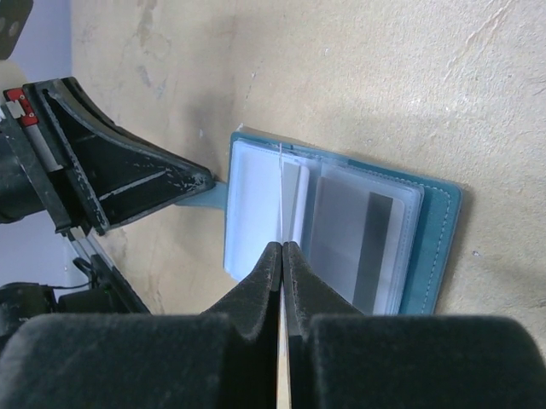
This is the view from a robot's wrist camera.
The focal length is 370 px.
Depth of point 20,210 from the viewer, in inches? 9.6 in from the camera.
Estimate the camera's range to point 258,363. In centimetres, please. Point 258,363 sits about 5.1 cm away.
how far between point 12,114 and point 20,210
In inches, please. My estimate is 2.5 in.
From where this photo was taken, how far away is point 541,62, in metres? 0.124 m, roughly.
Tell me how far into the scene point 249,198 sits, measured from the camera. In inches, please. The depth is 9.6 in.
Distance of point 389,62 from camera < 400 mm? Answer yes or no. Yes
